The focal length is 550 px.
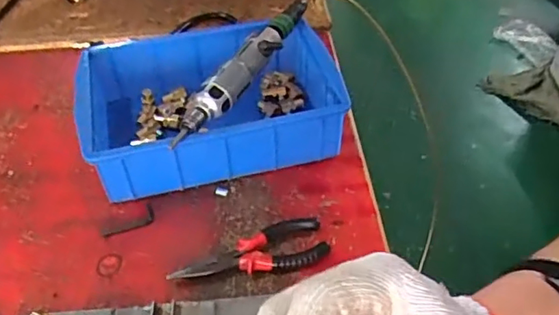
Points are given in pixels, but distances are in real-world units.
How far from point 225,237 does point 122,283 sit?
0.365 feet

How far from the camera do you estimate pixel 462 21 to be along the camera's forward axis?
86.80 inches

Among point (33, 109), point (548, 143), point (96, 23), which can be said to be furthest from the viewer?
point (548, 143)

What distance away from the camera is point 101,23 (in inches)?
33.88

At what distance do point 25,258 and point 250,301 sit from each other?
9.60 inches

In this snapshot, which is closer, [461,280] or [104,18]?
[104,18]

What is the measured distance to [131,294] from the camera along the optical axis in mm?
531

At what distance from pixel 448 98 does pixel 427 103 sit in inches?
2.96

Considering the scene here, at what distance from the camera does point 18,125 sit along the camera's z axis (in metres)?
0.706

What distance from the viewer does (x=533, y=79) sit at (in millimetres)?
1884

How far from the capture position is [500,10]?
221.5 cm

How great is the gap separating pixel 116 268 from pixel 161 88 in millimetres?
269

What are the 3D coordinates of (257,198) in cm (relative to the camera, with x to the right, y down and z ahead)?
(-2.5, 4.6, 61.2)

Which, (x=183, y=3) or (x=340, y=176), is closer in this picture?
(x=340, y=176)

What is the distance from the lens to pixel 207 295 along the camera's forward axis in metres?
0.527

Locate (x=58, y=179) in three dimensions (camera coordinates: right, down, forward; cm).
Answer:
(-25.9, 2.5, 64.0)

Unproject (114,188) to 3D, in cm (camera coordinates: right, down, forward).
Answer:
(-18.0, 3.4, 59.3)

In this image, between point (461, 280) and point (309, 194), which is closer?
point (309, 194)

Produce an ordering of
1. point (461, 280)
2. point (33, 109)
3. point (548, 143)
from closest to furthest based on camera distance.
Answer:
point (33, 109) < point (461, 280) < point (548, 143)

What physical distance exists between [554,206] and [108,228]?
1.332 meters

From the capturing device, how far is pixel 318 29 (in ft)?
2.793

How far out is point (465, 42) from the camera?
6.976 ft

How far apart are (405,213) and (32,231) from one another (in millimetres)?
1117
